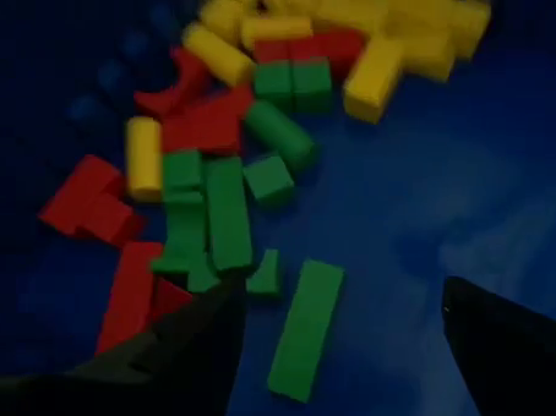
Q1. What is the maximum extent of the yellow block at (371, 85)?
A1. I'd say 2.7 inches.

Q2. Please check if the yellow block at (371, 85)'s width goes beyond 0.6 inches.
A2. yep

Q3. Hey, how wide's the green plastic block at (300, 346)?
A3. roughly 1.1 inches

